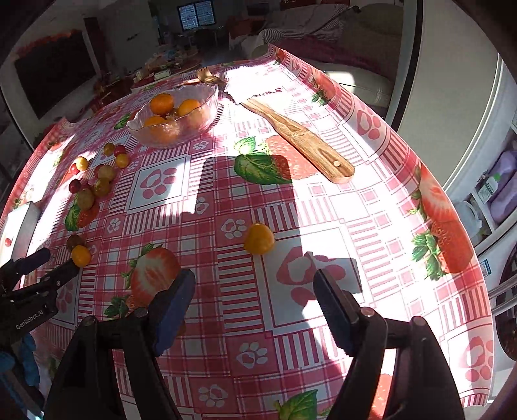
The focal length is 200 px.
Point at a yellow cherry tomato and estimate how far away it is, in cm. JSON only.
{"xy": [259, 241], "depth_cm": 13.1}
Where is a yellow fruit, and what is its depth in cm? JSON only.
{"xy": [122, 159], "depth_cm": 20.8}
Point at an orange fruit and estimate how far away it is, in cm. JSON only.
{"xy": [162, 104], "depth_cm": 22.1}
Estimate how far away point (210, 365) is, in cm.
9.9
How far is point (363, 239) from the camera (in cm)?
13.4
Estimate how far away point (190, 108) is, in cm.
22.9
